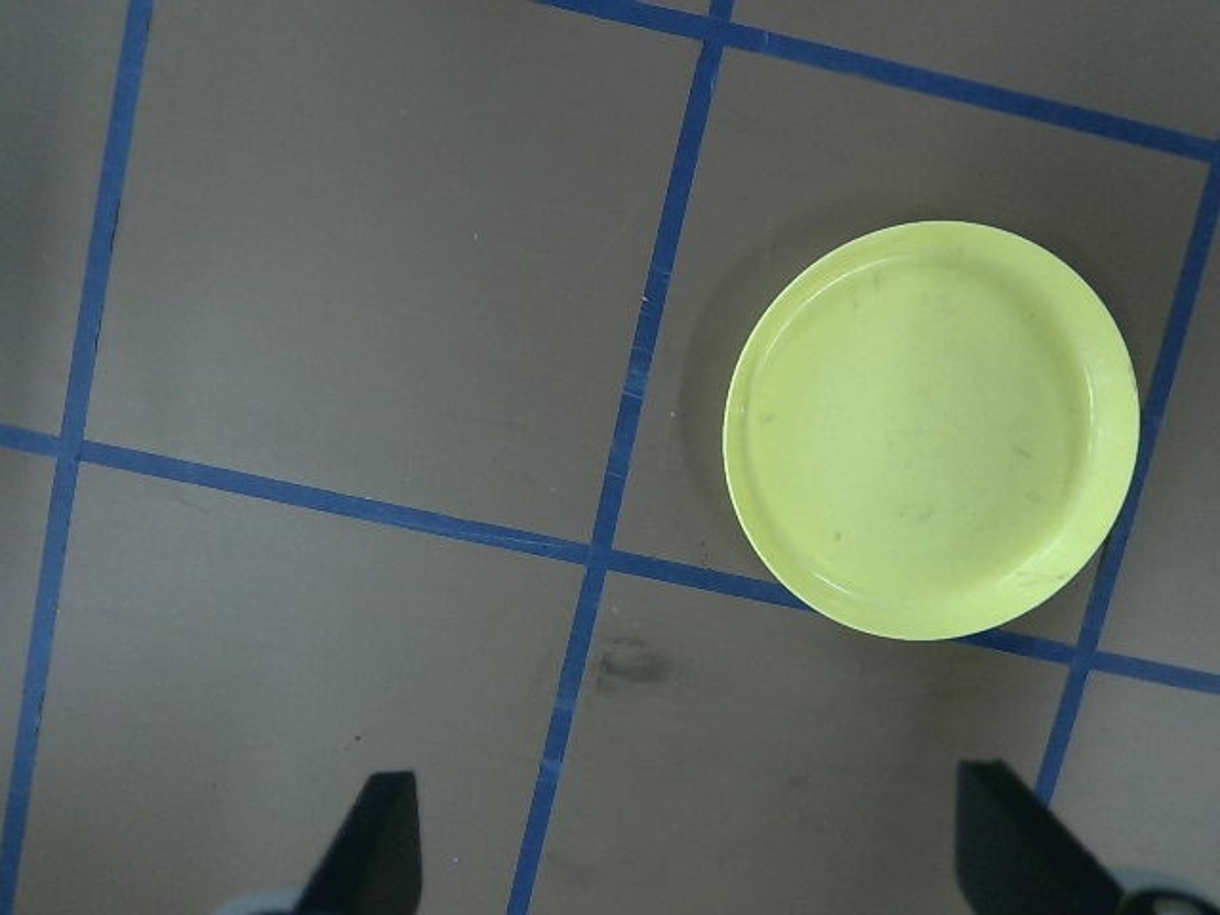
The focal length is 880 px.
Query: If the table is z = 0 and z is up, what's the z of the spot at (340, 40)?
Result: ~0.0cm
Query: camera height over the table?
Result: ~39.9cm
